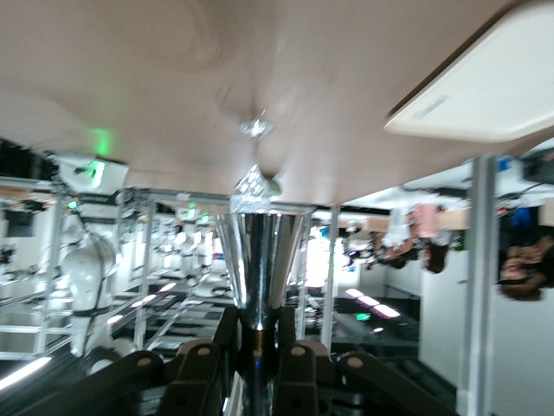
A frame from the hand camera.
Which is farther out, the point at 152,96 or the point at 512,95? The point at 152,96 lies farther out.
What depth would a depth sensor at the camera report for the point at 181,128? Estimated at 69.0 centimetres.
Tell me the distance between the camera and the point at 352,127. Maybe 60.1 centimetres.
What's the distance from my viewpoint to the point at 300,100? Depth: 50.1 centimetres.
